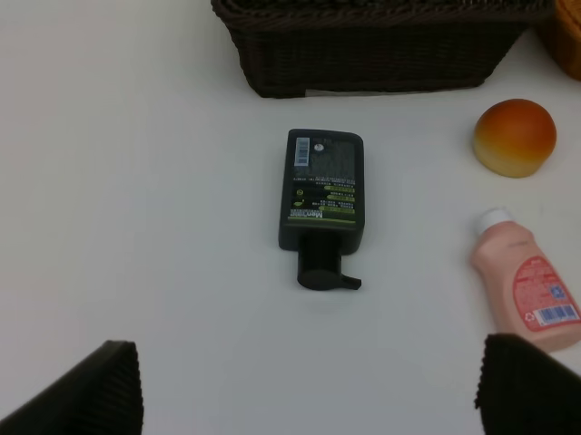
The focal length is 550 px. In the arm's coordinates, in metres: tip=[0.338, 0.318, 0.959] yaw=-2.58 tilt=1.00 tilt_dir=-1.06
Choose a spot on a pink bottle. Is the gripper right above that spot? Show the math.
Pink bottle: pixel (533, 305)
Going straight down, the gripper lands: below the picture
Gap right in the picture ≈ 0.177 m
Gap up in the picture ≈ 0.119 m
Picture right, in the arm's axes = (cos(yaw), sin(yaw)) = (cos(-2.58), sin(-2.58)) = (-0.846, -0.533)
Picture up, in the arm's axes = (-sin(yaw), cos(yaw)) = (0.533, -0.846)
Move = gap right × picture right + gap up × picture up = 0.177 × (-0.846, -0.533) + 0.119 × (0.533, -0.846) = (-0.086, -0.195) m
Goal = tip + move = (0.338, 0.318) + (-0.086, -0.195) = (0.252, 0.123) m
Distance to move = √((-0.086)² + (-0.195)²) = 0.213 m
Lined up (within 0.02 m)? 0.213 ≥ 0.02, so no
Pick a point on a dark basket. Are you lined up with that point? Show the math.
Dark basket: pixel (300, 47)
Going straight down, the gripper lands: below the picture
Gap right in the picture ≈ 0.019 m
Gap up in the picture ≈ 0.342 m
Picture right, in the arm's axes = (cos(yaw), sin(yaw)) = (cos(-2.58), sin(-2.58)) = (-0.846, -0.533)
Picture up, in the arm's axes = (-sin(yaw), cos(yaw)) = (0.533, -0.846)
Move = gap right × picture right + gap up × picture up = 0.019 × (-0.846, -0.533) + 0.342 × (0.533, -0.846) = (0.166, -0.299) m
Goal = tip + move = (0.338, 0.318) + (0.166, -0.299) = (0.504, 0.019) m
Distance to move = √(0.166² + (-0.299)²) = 0.342 m
Lined up (within 0.02 m)? 0.342 ≥ 0.02, so no
